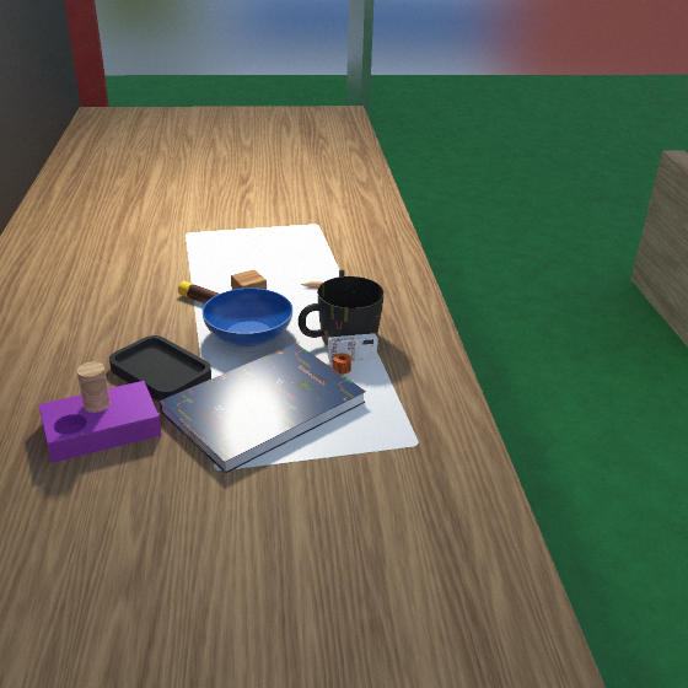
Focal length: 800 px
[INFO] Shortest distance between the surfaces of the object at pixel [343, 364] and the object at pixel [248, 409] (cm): 1.2
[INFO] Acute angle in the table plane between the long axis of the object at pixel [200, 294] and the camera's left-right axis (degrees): 32
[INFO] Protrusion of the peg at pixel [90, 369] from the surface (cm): 4.8
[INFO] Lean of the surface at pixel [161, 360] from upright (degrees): 90
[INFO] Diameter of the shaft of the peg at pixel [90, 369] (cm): 2.9
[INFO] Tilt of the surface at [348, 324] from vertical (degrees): 5
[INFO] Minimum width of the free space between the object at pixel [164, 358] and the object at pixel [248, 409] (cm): 0.7
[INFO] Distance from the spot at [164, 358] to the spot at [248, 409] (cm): 16.8
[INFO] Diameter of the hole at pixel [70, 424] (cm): 3.5
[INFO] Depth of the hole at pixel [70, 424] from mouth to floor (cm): 1.4
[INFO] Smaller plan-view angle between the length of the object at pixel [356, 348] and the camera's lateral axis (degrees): 11
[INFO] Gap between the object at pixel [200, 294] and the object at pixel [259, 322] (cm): 2.7
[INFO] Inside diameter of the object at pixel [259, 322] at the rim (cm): 11.6
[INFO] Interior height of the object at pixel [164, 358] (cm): 1.0
